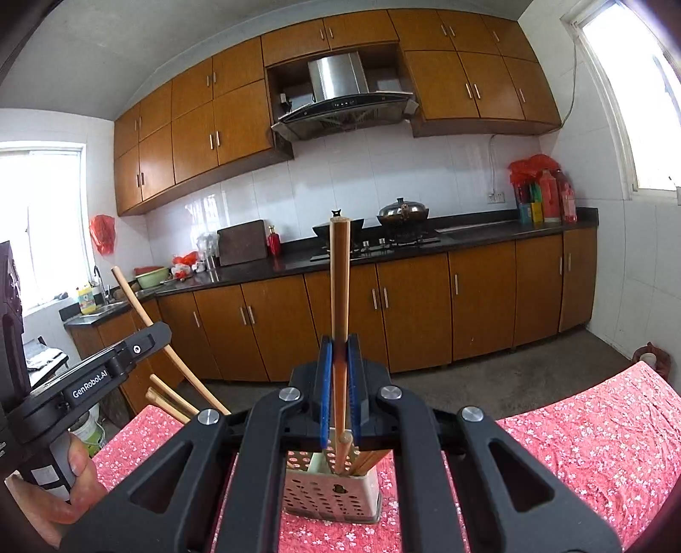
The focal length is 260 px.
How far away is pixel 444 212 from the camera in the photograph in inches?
68.00

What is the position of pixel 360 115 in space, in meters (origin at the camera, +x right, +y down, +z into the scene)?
(0.123, -0.988, 1.389)

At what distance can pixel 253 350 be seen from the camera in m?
1.512

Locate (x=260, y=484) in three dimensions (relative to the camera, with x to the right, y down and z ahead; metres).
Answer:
(-0.018, 0.047, 0.043)

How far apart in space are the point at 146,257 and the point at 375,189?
216.5cm

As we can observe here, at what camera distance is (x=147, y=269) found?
1.820 m

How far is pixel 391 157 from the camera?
1.686 m

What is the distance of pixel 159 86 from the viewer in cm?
134.4

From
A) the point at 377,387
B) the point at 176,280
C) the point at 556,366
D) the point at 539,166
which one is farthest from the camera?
the point at 176,280

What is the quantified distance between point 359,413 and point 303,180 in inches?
74.52

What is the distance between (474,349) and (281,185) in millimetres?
1705

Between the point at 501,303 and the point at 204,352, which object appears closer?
the point at 501,303

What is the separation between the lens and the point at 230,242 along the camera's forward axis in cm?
189.3

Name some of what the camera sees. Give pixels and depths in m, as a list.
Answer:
- kitchen cabinets [426,315]: 1.341 m

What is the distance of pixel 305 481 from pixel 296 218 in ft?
5.899

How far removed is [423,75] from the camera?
47.06 inches

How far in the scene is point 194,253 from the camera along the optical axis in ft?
6.485

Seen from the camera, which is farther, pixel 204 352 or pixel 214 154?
pixel 204 352
